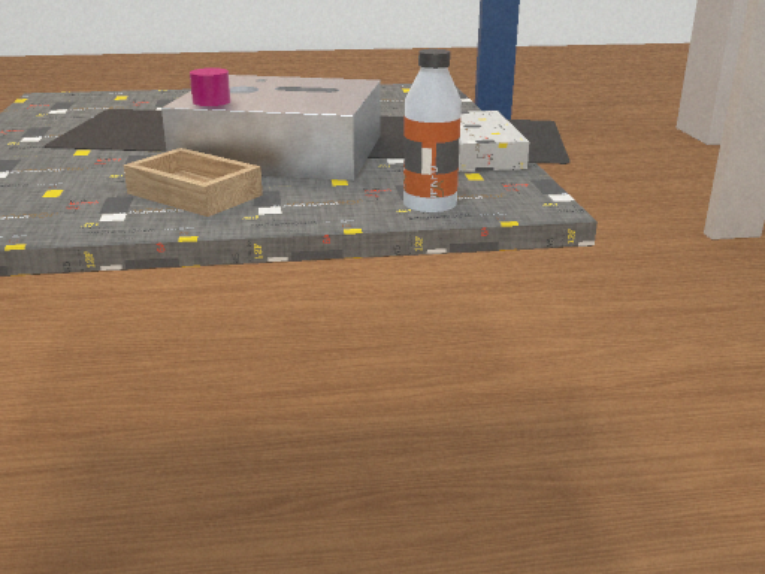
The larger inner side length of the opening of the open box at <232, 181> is 10 cm.
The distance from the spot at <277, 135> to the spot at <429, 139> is 20 cm.
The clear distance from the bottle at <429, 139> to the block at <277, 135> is 8 cm.
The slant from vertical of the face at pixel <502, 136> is 88 degrees.
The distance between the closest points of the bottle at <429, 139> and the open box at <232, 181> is 15 cm.
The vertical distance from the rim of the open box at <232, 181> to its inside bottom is 2 cm.
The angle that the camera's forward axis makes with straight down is 64 degrees.
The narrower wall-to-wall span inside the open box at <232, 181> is 6 cm.
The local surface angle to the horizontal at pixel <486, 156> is 90 degrees.
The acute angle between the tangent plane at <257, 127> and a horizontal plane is 90 degrees.
